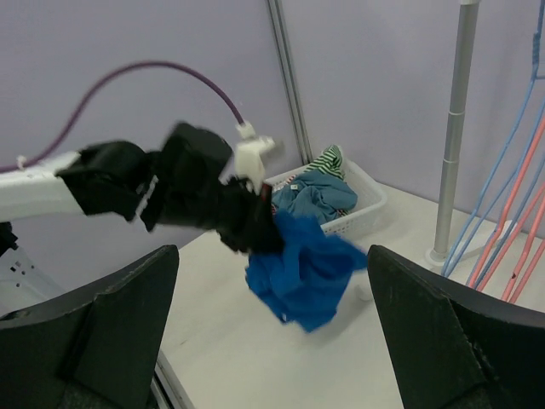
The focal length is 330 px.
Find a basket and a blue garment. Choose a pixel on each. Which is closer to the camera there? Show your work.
Basket: pixel (358, 223), depth ≈ 74.2 cm
Blue garment: pixel (301, 281), depth ≈ 43.9 cm
Compare the depths: 43.9 < 74.2
Answer: blue garment
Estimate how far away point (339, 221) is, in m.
0.704
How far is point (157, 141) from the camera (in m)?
0.834
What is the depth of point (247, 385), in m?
0.575
